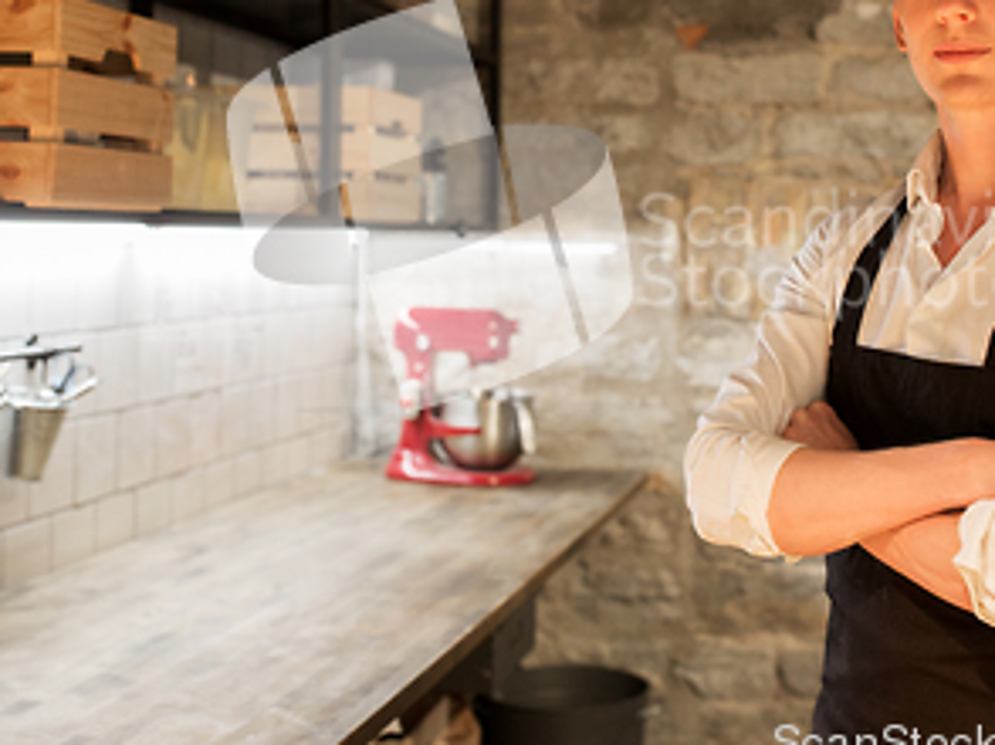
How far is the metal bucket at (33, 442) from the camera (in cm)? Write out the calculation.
Opposite edges: (37, 405), (37, 481)
Actual size ≈ 12.6 cm
Size in pixels = 481 - 405 = 76 px
Focal length ≈ 1250 px
Depth = focal length · actual size / size in pixels = 1250 · 12.6 / 76 = 207.2 cm
